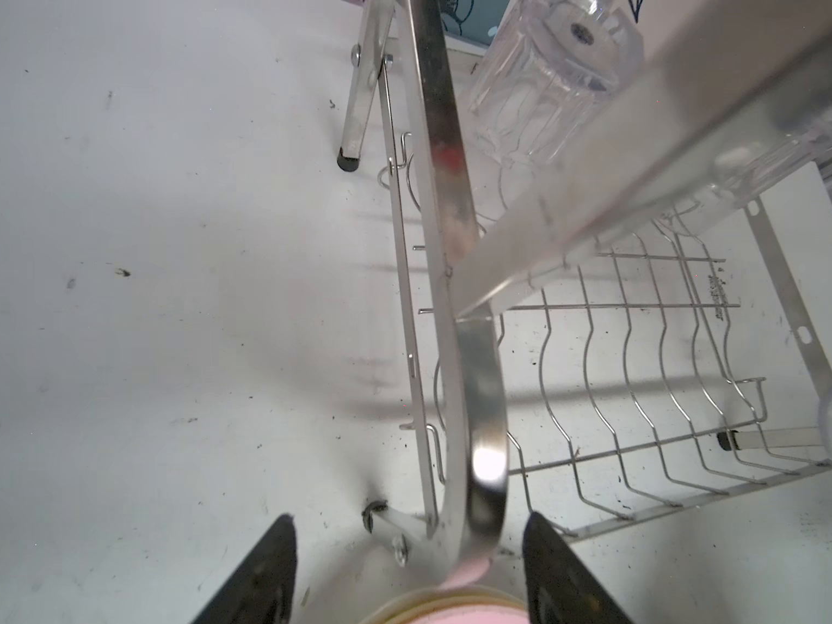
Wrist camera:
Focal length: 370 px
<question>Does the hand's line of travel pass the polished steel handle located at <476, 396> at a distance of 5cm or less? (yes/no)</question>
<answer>Yes.</answer>
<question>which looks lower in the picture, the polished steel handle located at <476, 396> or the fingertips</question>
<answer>The fingertips.</answer>
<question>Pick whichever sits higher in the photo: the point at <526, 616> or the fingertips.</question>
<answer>The fingertips.</answer>
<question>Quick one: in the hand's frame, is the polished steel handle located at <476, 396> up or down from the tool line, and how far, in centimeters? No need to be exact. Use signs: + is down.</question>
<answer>-3</answer>
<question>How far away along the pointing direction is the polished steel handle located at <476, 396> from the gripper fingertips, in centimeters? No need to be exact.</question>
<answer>1</answer>
